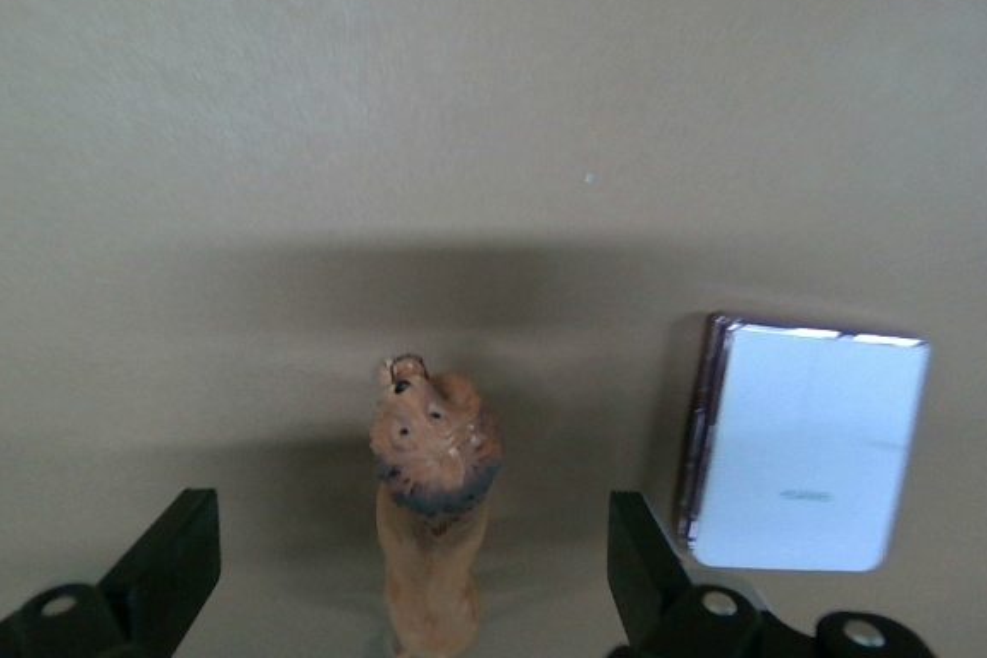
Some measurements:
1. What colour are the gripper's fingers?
Black
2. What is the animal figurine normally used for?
Play or decoration
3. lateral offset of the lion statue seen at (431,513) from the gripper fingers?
0.4 centimeters to the right
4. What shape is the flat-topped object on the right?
It is a rectangle with rounded corners.
